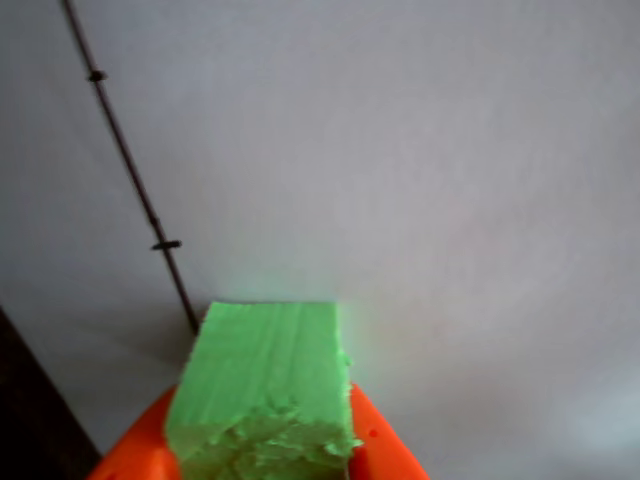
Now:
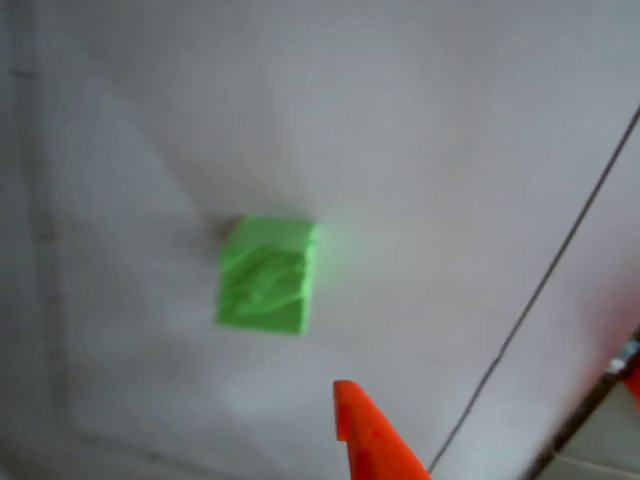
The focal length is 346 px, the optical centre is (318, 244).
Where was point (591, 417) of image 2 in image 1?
out of view
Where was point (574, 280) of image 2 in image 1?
out of view
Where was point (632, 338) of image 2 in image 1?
out of view
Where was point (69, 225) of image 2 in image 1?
[12, 160]
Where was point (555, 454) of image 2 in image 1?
out of view
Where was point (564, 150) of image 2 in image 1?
out of view
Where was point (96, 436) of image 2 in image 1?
out of view
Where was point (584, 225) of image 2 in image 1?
out of view
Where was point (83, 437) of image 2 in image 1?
out of view
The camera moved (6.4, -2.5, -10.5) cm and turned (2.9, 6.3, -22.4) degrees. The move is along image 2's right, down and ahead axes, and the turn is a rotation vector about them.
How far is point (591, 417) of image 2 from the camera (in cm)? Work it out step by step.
In image 1: out of view, so can't triangulate
Estimated depth ≈ 15.9 cm
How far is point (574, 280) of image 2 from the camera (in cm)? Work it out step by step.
In image 1: out of view, so can't triangulate
Estimated depth ≈ 13.6 cm
